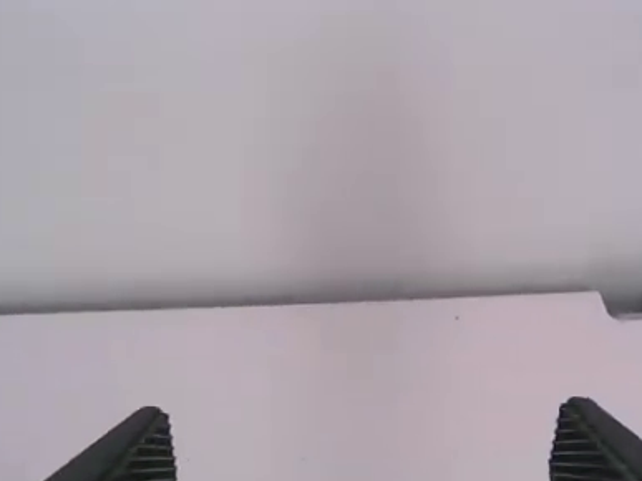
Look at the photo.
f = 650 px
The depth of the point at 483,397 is 48 centimeters.
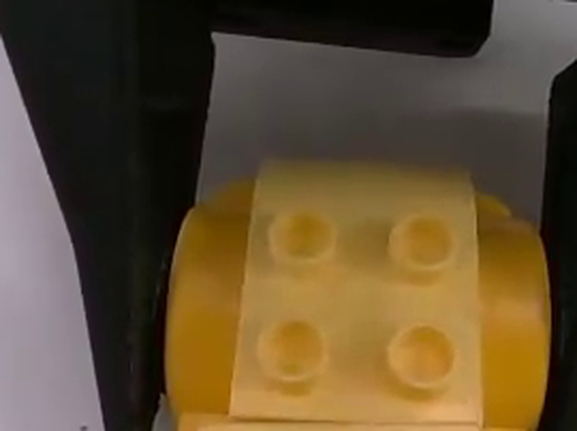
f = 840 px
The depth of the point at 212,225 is 12 centimeters.
